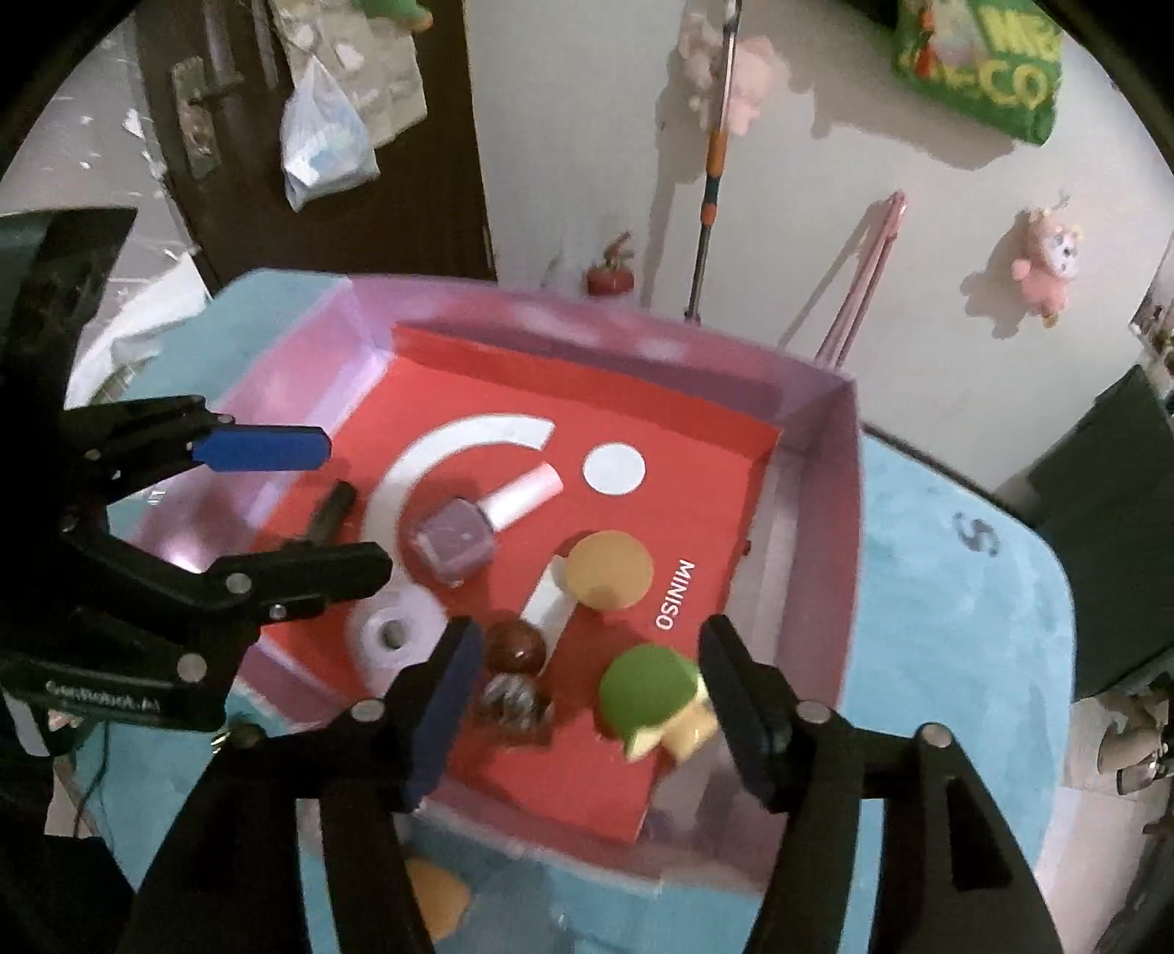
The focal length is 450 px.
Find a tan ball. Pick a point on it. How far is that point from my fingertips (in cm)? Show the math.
Where the fingertips would meet: at (592, 633), depth ≈ 12.9 cm
Tan ball: at (608, 571), depth ≈ 19.3 cm
Ahead = object depth − fingertip depth = 19.3 − 12.9 = 6.4 cm
Right of the fingertips ≈ 0.8 cm
Down from the fingertips ≈ -1.0 cm
Distance = √(ahead² + right² + down²) = √(6.4² + 0.8² + (-1.0)²) = 6.5 cm
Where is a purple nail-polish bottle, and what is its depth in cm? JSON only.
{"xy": [459, 539], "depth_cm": 20.0}
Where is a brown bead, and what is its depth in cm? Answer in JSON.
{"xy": [515, 646], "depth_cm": 17.1}
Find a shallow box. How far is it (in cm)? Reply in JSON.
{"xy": [821, 573], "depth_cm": 16.5}
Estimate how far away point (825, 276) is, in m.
0.845
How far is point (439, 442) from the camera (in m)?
0.252
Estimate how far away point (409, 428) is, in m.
0.258
